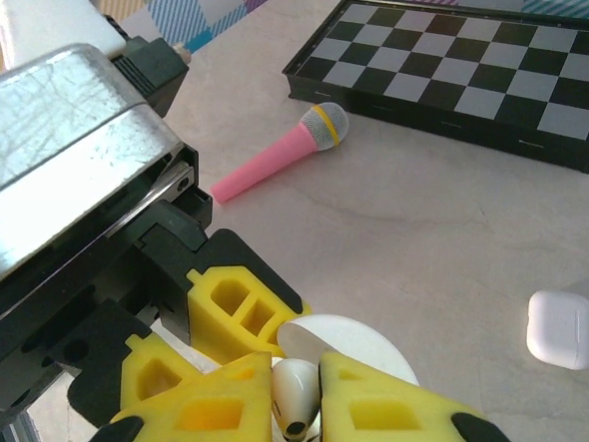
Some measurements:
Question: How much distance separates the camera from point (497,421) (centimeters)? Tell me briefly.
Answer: Measured from the camera, point (497,421) is 29.1 cm away.

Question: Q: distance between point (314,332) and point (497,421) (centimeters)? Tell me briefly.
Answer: Straight-line distance, point (314,332) to point (497,421): 26.5 cm.

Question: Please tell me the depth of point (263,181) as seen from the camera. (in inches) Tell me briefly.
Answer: Seen from the camera, point (263,181) lies at a depth of 18.3 in.

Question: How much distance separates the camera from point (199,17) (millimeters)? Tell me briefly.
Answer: The estimated depth of point (199,17) from the camera is 687 mm.

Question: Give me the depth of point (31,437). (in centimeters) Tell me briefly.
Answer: The distance from the camera to point (31,437) is 35.5 cm.

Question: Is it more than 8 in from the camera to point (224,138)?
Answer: yep

